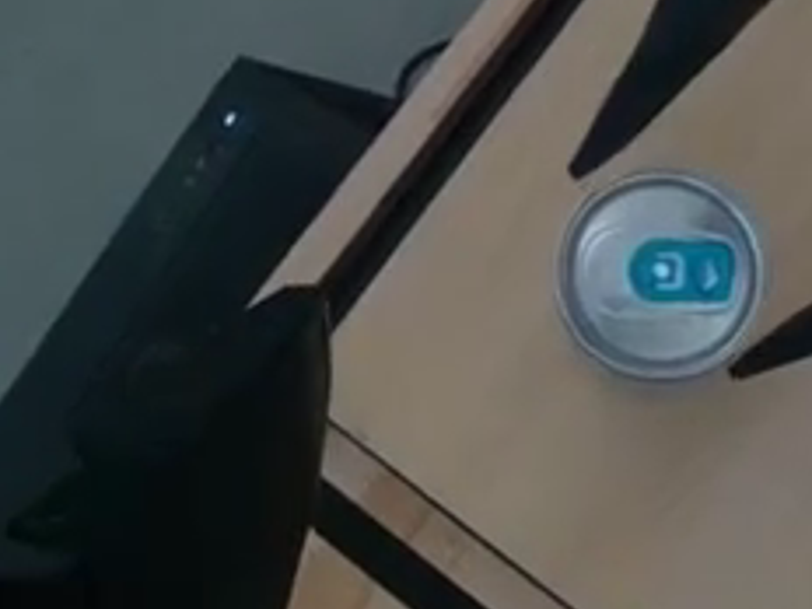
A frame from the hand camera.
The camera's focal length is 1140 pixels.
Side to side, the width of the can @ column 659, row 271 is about 5.0 centimetres.
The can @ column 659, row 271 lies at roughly 27.5 centimetres from the camera.
